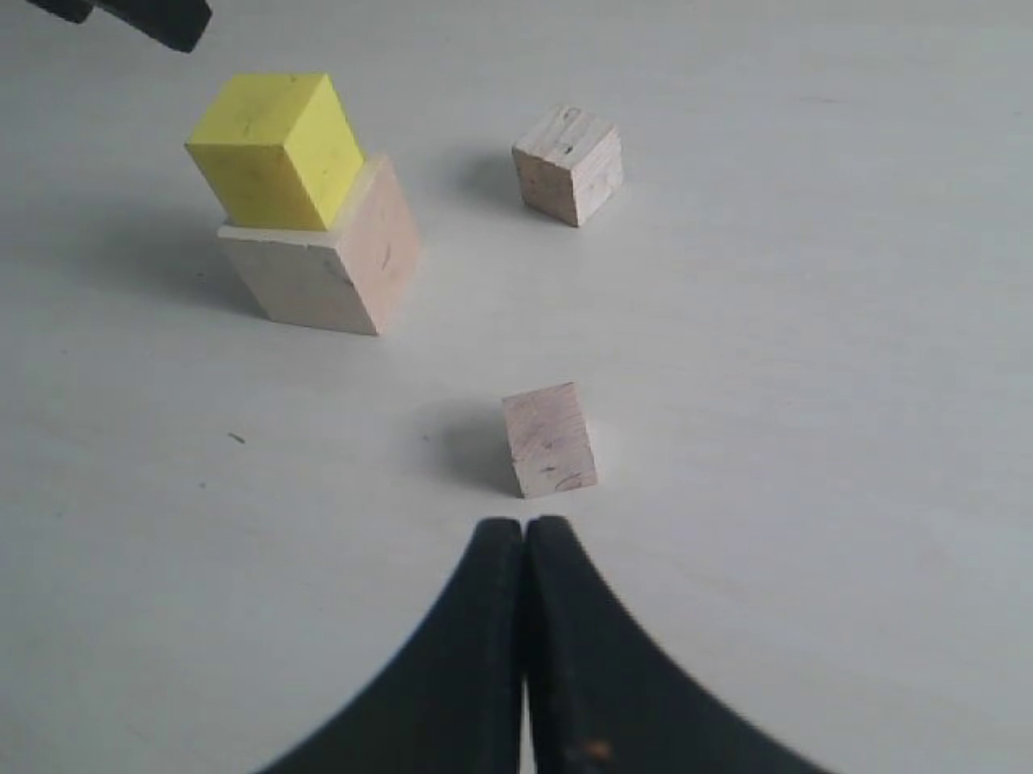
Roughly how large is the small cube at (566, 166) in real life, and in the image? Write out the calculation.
Actual size ≈ 7.7 cm
Opposite edges: (528, 205), (610, 123)
Size in the image = sqrt((610 - 528)^2 + (205 - 123)^2) = 116 px
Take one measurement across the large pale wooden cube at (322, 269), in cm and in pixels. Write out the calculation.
Actual size ≈ 11.0 cm
Opposite edges: (257, 300), (415, 226)
Size in the image = sqrt((415 - 257)^2 + (300 - 226)^2) = 174 px
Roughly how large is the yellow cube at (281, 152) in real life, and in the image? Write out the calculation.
Actual size ≈ 9.4 cm
Opposite edges: (189, 152), (362, 152)
Size in the image = 362 - 189 = 173 px
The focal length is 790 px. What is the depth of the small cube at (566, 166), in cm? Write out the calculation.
Depth = focal length * actual size / size in the image = 790 * 7.7 / 116 = 52.4 cm
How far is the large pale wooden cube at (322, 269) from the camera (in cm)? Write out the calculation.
Depth = focal length * actual size / size in the image = 790 * 11.0 / 174 = 49.9 cm
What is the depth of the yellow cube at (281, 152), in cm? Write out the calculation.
Depth = focal length * actual size / size in the image = 790 * 9.4 / 173 = 42.9 cm
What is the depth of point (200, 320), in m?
0.54
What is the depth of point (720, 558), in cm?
37.5
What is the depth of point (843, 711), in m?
0.33
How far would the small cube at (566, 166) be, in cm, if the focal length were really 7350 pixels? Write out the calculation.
Depth = focal length * actual size / size in the image = 7350 * 7.7 / 116 = 487.9 cm
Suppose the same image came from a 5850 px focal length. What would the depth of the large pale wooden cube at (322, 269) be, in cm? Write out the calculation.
Depth = focal length * actual size / size in the image = 5850 * 11.0 / 174 = 369.8 cm
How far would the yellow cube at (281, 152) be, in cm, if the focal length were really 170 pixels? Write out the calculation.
Depth = focal length * actual size / size in the image = 170 * 9.4 / 173 = 9.2 cm
